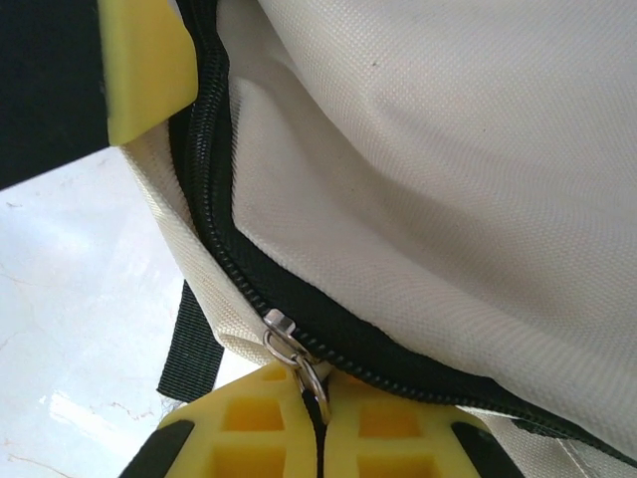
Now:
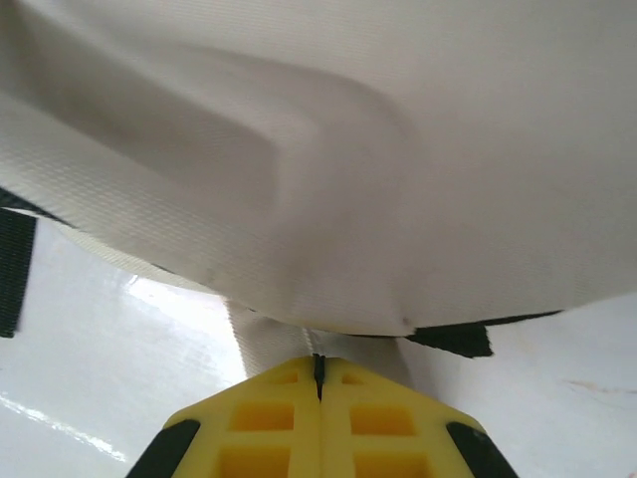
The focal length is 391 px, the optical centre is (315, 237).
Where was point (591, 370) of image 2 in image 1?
out of view
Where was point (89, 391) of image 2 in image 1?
hidden
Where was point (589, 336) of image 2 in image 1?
out of view
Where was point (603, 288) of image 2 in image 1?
out of view
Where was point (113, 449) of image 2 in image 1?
out of view
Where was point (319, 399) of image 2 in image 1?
on the gripper
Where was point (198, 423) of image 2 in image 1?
on the gripper
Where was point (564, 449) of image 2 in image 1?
out of view
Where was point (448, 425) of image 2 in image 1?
on the gripper
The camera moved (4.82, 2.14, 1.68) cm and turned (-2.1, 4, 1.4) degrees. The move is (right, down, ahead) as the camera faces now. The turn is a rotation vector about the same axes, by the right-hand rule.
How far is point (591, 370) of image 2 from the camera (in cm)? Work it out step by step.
In image 1: out of view, so can't triangulate
Depth ≈ 14.1 cm
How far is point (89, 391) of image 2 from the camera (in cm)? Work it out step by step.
In image 1: hidden, so can't triangulate
Depth ≈ 16.3 cm
